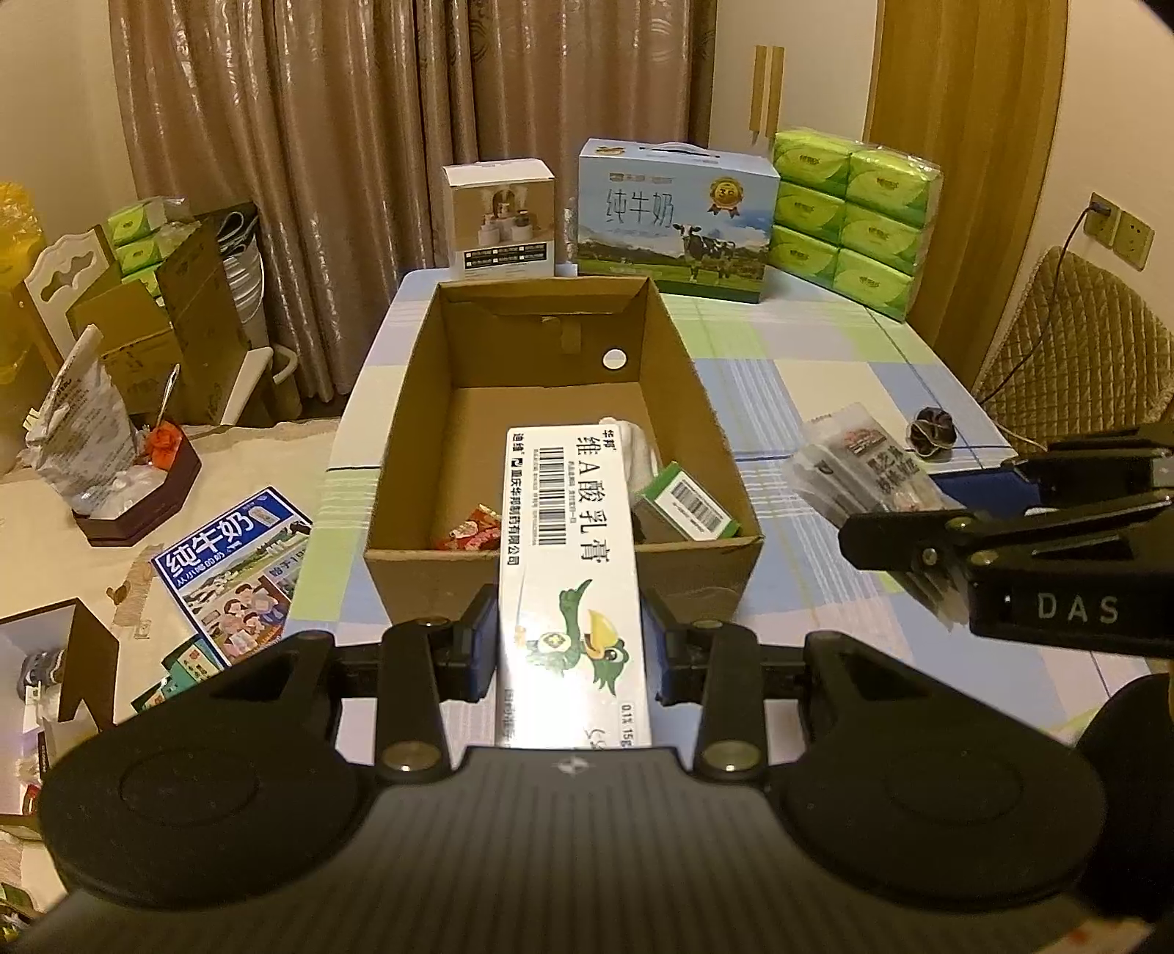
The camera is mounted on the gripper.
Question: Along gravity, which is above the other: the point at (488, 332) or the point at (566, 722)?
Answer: point at (566, 722)

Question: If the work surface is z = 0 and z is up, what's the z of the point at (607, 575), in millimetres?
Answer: 229

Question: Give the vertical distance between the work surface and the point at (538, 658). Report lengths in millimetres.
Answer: 226

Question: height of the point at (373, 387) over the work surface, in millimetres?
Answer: 0

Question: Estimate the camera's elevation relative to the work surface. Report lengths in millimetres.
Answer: 352

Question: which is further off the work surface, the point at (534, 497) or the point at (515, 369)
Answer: point at (534, 497)

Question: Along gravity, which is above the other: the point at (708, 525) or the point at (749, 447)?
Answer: point at (708, 525)

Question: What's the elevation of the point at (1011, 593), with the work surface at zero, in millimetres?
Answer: 267

